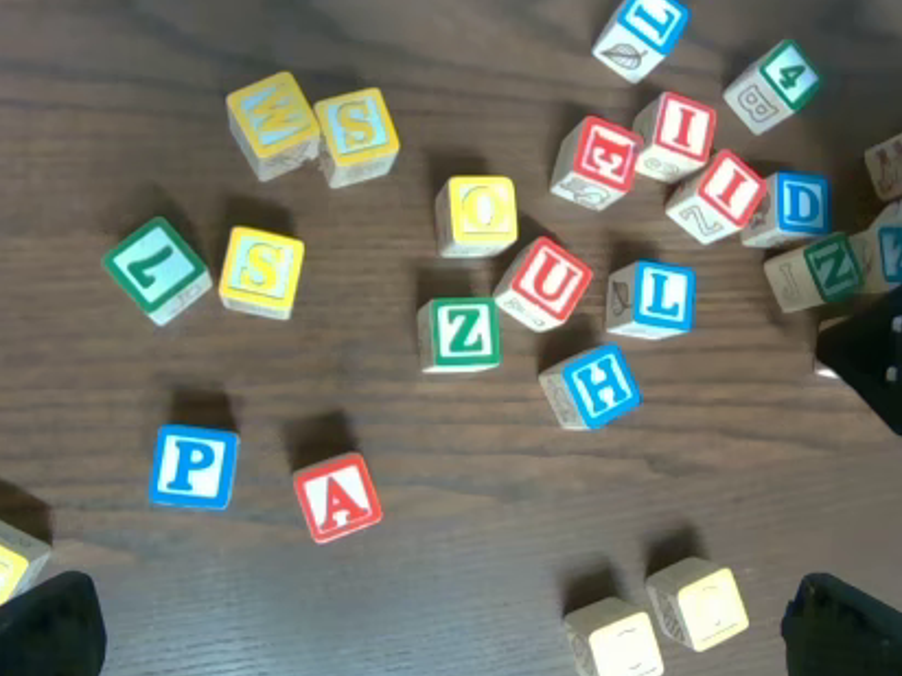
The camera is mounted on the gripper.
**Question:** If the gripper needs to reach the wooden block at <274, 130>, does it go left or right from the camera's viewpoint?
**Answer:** left

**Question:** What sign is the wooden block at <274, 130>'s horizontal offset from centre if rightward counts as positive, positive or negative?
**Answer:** negative

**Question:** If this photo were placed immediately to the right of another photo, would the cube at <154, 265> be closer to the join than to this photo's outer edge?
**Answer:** yes

